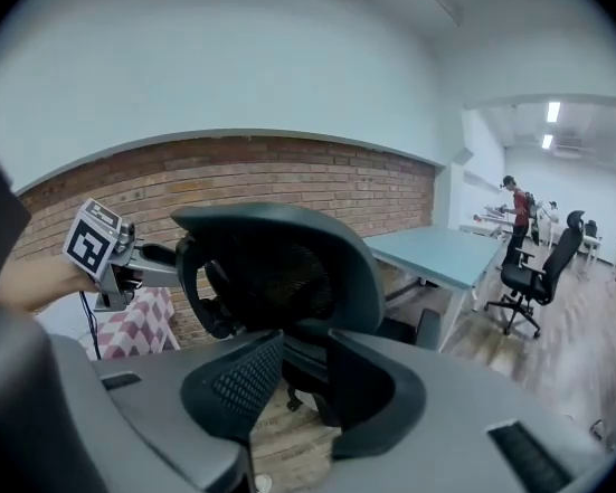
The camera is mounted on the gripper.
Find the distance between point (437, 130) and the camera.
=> 1178 mm.
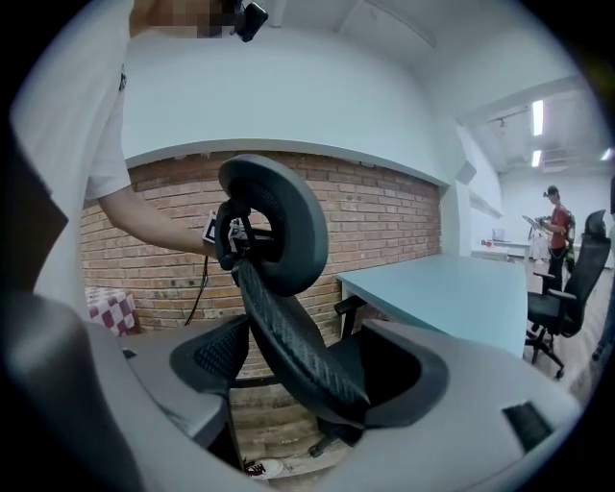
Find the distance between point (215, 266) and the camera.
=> 621 mm.
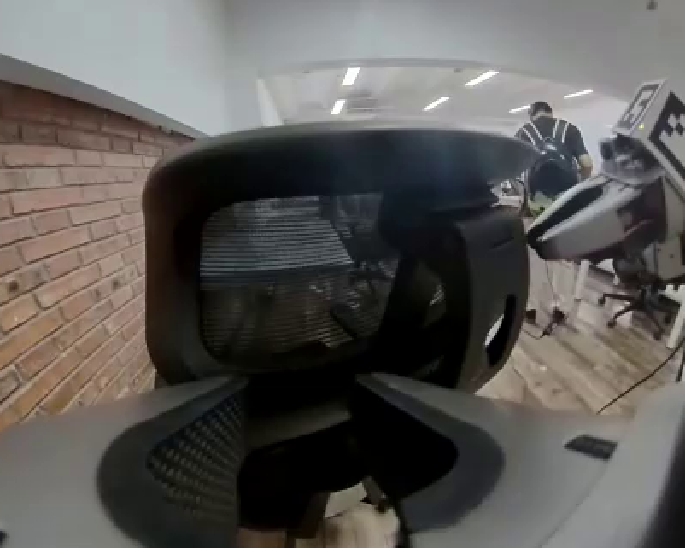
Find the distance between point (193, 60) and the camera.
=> 916 mm.
